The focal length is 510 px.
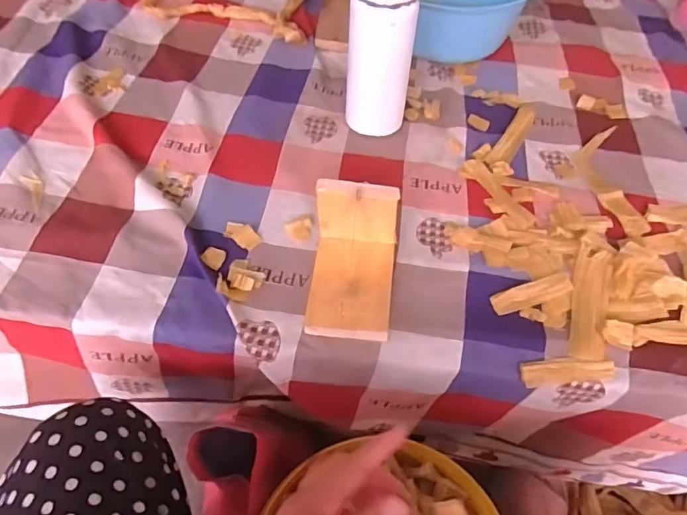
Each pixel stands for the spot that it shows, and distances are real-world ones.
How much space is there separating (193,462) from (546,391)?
1.204 ft

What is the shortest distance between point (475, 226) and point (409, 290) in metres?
0.107

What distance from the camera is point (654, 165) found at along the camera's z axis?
61.8cm

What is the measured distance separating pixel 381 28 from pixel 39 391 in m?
0.540

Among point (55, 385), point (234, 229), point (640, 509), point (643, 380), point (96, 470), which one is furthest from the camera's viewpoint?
point (640, 509)

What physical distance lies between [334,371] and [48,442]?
232 mm

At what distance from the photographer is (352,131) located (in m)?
0.630

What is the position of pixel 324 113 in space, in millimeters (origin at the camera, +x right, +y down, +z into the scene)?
(-23, -185, 650)

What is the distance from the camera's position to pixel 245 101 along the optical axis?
65.7cm

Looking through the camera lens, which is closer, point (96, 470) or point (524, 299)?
point (96, 470)

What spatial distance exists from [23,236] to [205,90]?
11.12 inches

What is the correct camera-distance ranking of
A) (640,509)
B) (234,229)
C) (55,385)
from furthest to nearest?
(640,509), (55,385), (234,229)

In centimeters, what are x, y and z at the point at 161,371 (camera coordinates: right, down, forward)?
(-18.4, 11.5, 51.5)

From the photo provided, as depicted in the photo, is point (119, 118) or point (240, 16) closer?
point (119, 118)

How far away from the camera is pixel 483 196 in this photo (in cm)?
56.1

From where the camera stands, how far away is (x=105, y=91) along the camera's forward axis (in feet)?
2.086

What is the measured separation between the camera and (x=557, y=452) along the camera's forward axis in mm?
607

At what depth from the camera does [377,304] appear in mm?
467

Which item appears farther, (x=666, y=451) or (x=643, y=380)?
(x=666, y=451)

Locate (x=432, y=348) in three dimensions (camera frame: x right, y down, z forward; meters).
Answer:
(0.081, 0.083, 0.462)

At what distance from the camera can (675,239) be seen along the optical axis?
53.9cm

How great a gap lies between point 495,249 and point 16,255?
472mm

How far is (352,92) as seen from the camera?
0.599 metres
